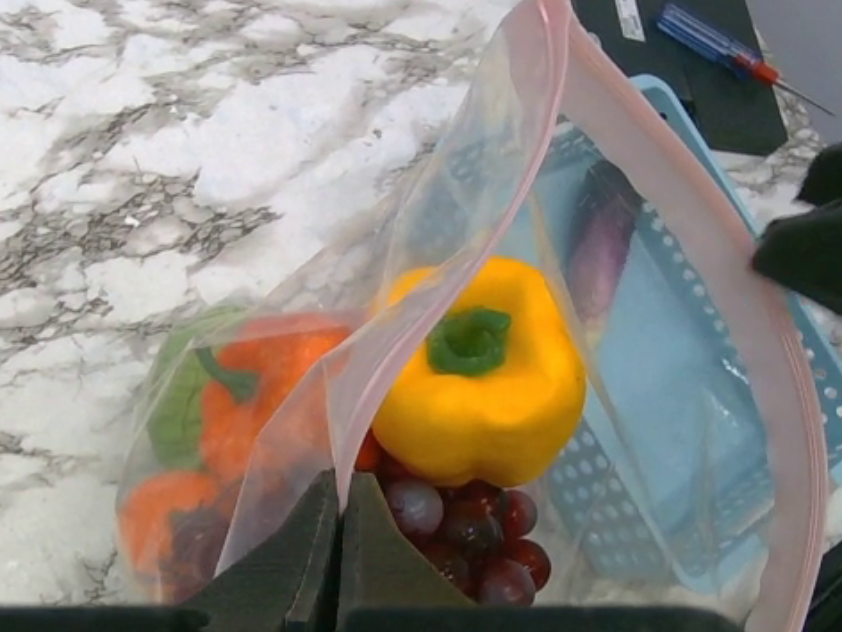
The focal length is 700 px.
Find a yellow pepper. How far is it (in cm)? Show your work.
Position in the image: (486, 400)
Edges: (428, 479), (559, 310)
Size in pixels = sqrt((559 - 428)^2 + (479 - 310)^2) = 214 px
True size ≈ 6.9 cm
Distance = focal length * true size / size in pixels = 700 * 6.9 / 214 = 22.6 cm
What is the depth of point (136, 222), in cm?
41.7
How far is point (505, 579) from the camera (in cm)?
21.6
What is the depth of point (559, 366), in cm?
20.9
